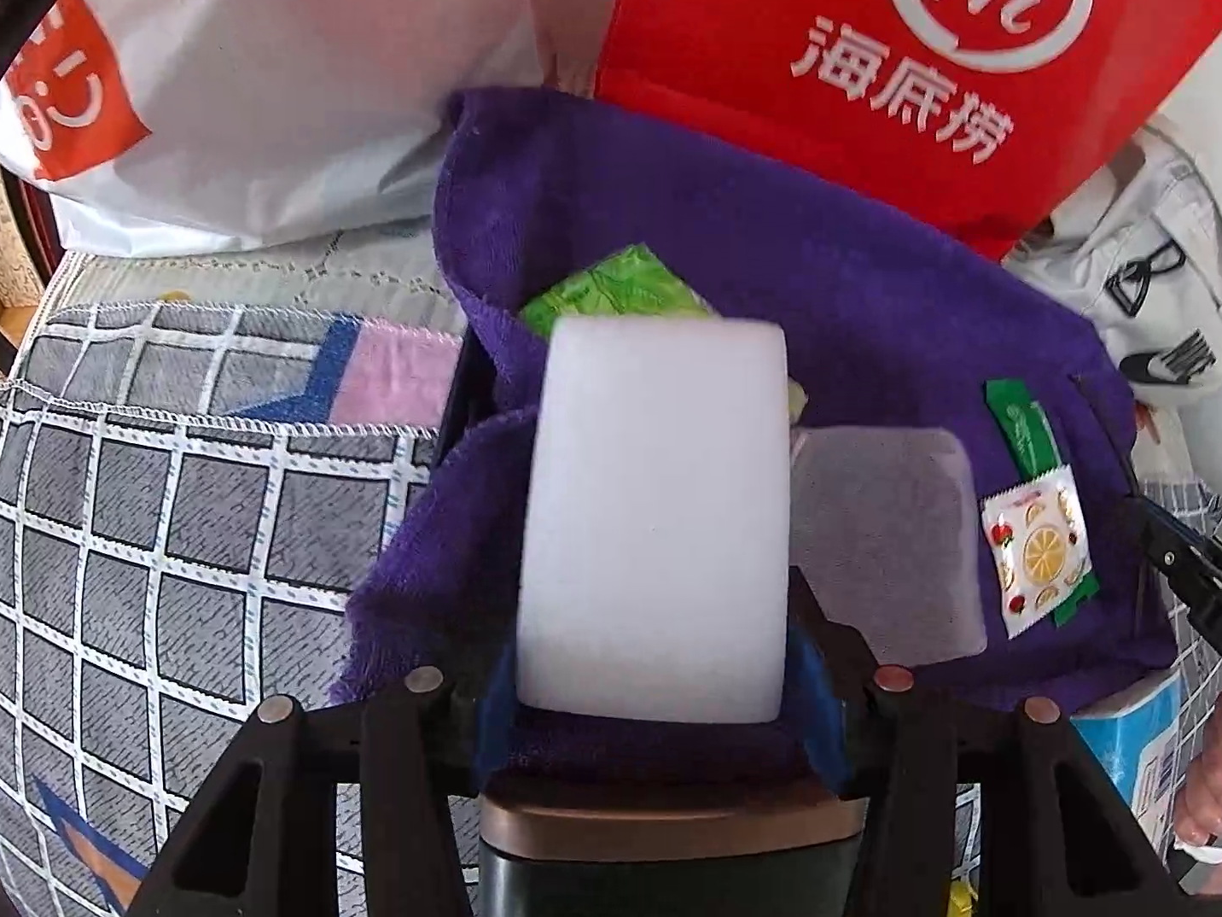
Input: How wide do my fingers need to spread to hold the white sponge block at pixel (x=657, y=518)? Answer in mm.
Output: Approximately 50 millimeters.
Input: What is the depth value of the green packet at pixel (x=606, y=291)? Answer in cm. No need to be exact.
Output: Approximately 15 centimeters.
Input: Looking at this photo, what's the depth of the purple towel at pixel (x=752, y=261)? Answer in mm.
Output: Approximately 194 millimeters.
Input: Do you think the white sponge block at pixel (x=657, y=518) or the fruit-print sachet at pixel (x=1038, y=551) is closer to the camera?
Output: The white sponge block.
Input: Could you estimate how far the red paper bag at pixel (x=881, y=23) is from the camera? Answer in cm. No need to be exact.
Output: Approximately 12 centimeters.
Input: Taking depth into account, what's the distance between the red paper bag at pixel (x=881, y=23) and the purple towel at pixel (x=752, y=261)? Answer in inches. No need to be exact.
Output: Approximately 4 inches.
